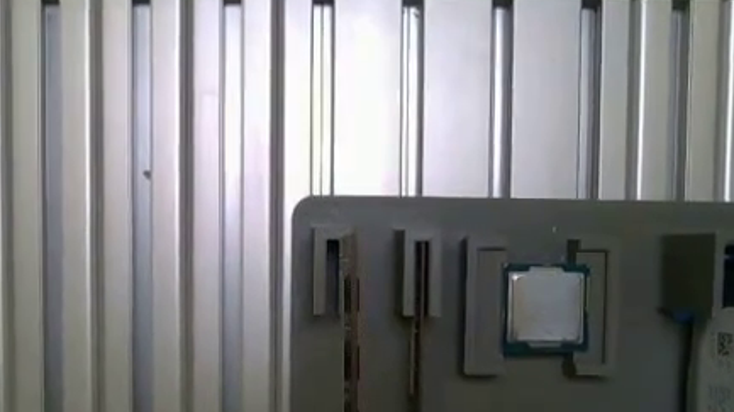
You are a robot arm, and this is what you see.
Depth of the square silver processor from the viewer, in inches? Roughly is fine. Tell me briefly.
Maybe 11 inches.
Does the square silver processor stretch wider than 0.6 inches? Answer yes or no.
Yes
